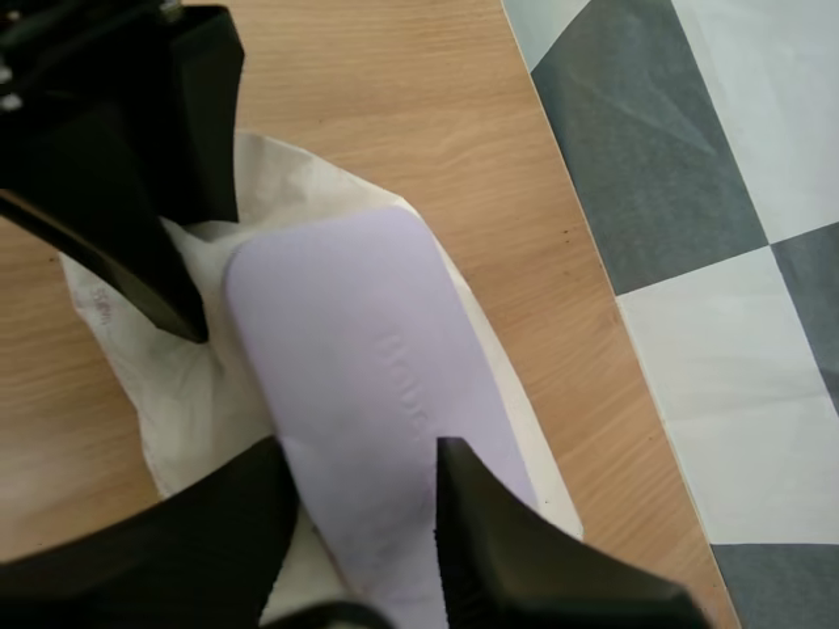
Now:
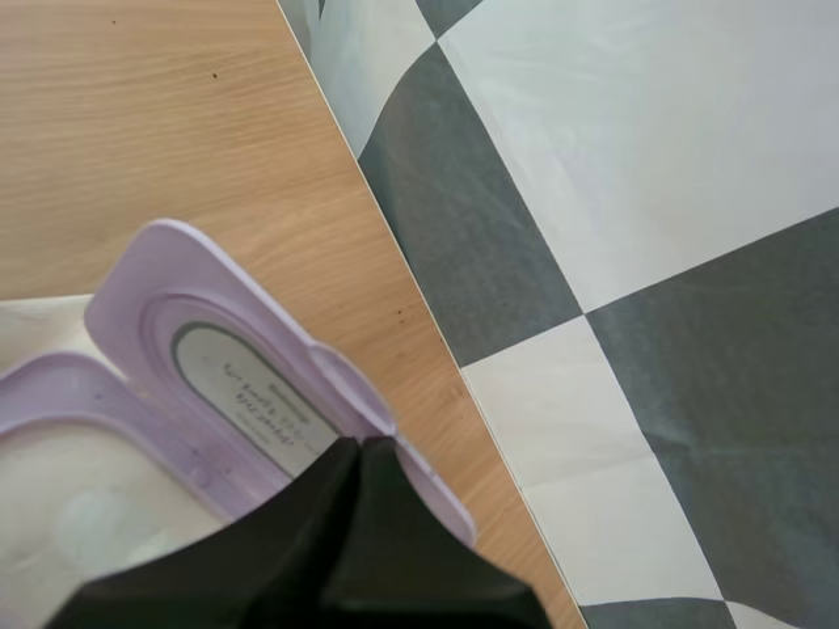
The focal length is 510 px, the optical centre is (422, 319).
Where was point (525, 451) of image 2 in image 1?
[675, 383]
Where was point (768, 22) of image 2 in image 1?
out of view
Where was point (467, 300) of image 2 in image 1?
[636, 227]
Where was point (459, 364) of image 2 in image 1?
[616, 292]
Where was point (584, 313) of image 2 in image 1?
[769, 244]
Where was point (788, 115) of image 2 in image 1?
out of view
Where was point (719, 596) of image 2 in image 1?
out of view
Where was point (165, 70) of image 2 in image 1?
out of view
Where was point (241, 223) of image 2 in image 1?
[434, 125]
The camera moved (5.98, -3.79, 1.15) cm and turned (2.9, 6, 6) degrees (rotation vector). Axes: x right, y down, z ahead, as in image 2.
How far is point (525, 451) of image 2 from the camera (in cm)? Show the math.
Match in image 1: (675, 383)
Lens distortion: small
Corrected for the turn = (675, 383) rotated by (-2.9, -6, -6) degrees = (619, 383)
Shift in x = 619 − 525 = 94 px
Pixels from centre = 619 − 422 = 197 px
Depth = (focal length × move right − pixels from centre × move ahead) / shift = (510 × 5.98 − 197 × 1.15) / 94 = (3049.8 − 226.55) / 94 = 2823.25 / 94 = 30.0 cm
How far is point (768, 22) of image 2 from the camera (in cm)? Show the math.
Match in image 1: out of view, so can't triangulate
Depth by eye ≈ 16.4 cm
